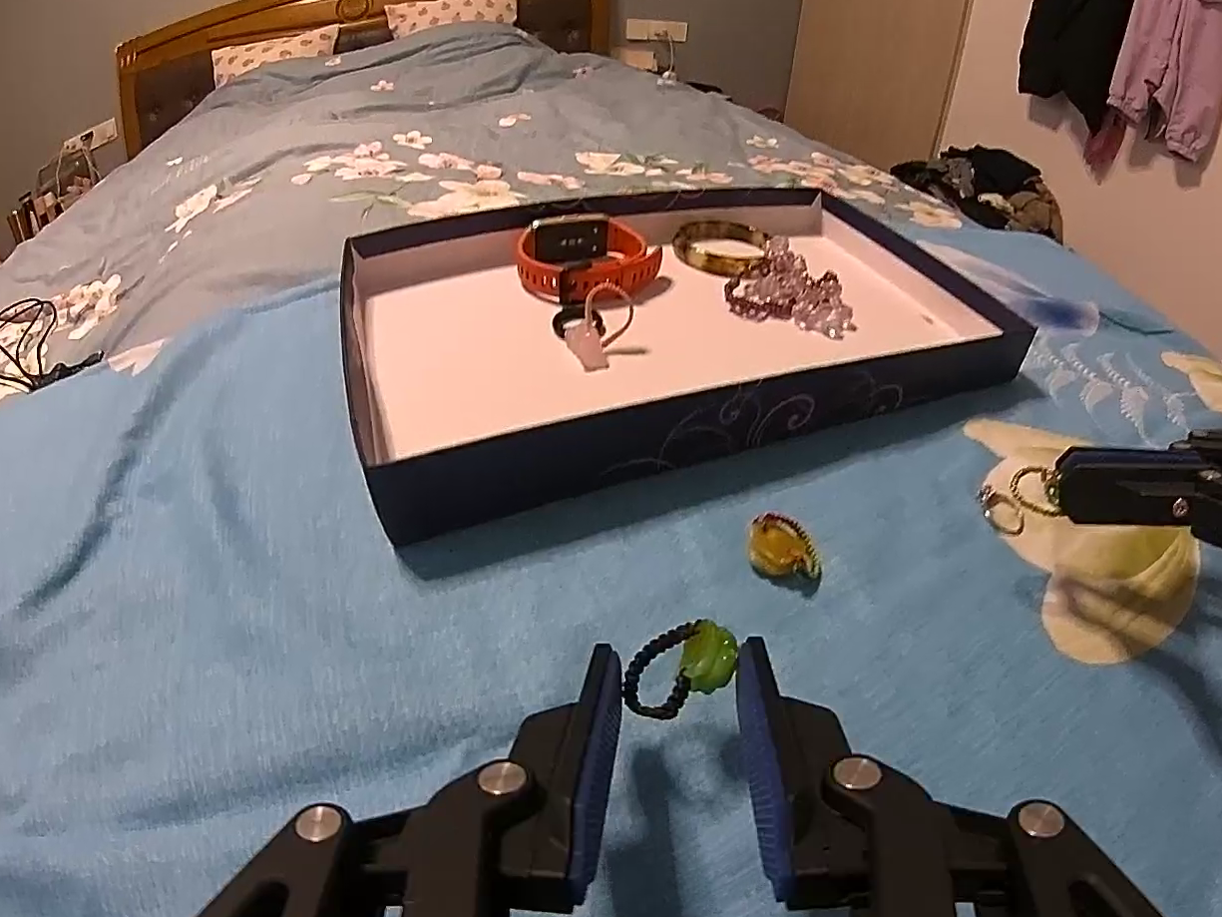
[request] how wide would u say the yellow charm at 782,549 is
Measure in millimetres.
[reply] 21 mm
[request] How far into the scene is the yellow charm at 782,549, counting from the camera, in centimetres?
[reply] 17.7 cm
